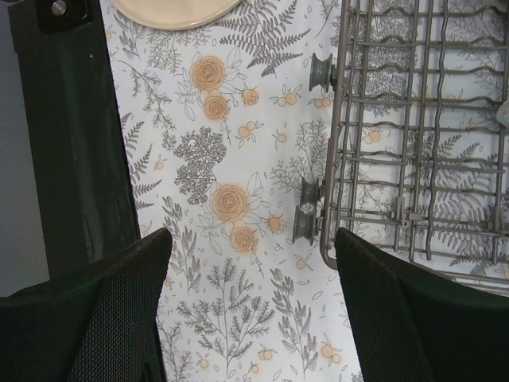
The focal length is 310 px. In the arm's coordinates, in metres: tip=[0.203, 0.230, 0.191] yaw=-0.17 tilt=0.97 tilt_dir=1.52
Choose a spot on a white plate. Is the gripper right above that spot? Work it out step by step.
White plate: pixel (170, 15)
Where the gripper would land: (281, 228)
Gap right in the picture ≈ -0.128 m
Gap up in the picture ≈ 0.245 m
Picture right, in the arm's axes = (cos(yaw), sin(yaw)) = (cos(-0.17), sin(-0.17)) = (0.986, -0.169)
Picture up, in the arm's axes = (-sin(yaw), cos(yaw)) = (0.169, 0.986)
Move = gap right × picture right + gap up × picture up = -0.128 × (0.986, -0.169) + 0.245 × (0.169, 0.986) = (-0.085, 0.263) m
New position = tip + move = (0.203, 0.230) + (-0.085, 0.263) = (0.118, 0.493) m
Distance to move = √((-0.085)² + 0.263²) = 0.276 m
Lined up (within 0.02 m)? 0.276 ≥ 0.02, so no
